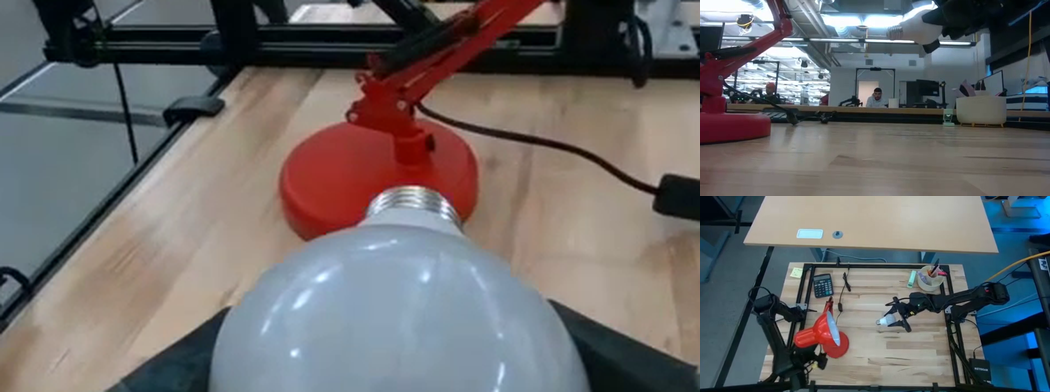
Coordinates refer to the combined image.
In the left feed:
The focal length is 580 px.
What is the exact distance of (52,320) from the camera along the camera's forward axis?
1.191 ft

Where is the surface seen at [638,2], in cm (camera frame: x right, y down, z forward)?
(26.4, -17.6, 54.6)

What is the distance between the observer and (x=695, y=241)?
361mm

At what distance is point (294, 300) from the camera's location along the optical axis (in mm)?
80

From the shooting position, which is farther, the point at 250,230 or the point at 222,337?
the point at 250,230

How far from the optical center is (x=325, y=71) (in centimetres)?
62.0

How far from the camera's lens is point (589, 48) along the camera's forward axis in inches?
21.05

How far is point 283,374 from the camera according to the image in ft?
0.240

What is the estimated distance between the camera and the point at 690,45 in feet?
1.719

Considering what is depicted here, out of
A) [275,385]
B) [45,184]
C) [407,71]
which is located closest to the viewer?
[275,385]

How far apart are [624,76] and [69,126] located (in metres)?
2.087

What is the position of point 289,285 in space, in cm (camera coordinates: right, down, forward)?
(-0.9, 1.3, 8.4)

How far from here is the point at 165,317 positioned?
0.356 meters

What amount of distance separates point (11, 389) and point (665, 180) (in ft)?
1.358

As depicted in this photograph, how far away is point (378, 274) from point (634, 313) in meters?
0.291

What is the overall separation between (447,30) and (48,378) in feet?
0.989

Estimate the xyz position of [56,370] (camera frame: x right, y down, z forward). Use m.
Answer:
(-0.175, 0.104, 0.330)

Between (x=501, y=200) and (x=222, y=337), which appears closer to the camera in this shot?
(x=222, y=337)

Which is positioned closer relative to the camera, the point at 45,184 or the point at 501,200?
the point at 501,200

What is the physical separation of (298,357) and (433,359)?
0.017 metres

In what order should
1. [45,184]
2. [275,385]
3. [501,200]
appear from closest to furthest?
[275,385]
[501,200]
[45,184]

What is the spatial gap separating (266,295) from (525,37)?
565 mm

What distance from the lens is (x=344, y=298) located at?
79 millimetres
